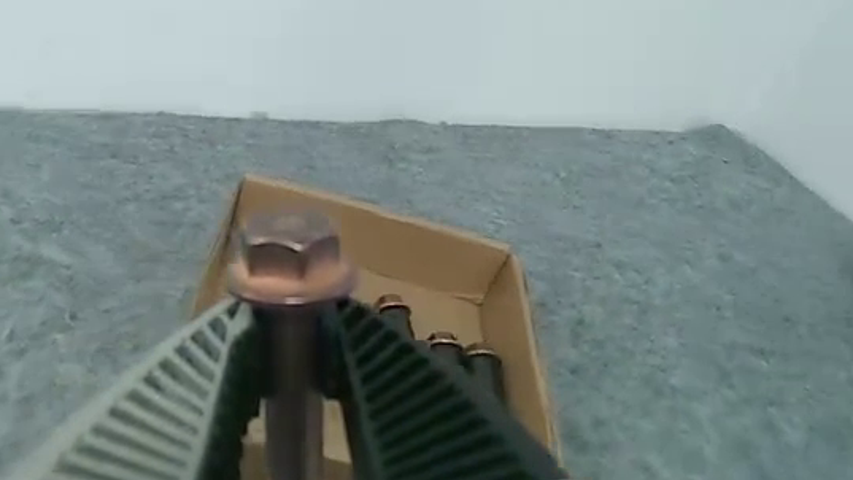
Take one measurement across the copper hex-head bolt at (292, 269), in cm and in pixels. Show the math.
Actual size ~ 1.5 cm
Endpoints: (292, 213), (292, 304)
Apparent size = 304 - 213 = 91 px
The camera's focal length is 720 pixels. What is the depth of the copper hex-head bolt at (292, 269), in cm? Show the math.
Depth = focal length * actual size / apparent size = 720 * 1.5 / 91 = 11.9 cm
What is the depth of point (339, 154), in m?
0.514
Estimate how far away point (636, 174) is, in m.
0.580
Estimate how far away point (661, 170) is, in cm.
59.1
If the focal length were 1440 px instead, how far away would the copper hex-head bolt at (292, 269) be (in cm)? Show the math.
Depth = focal length * actual size / apparent size = 1440 * 1.5 / 91 = 23.7 cm
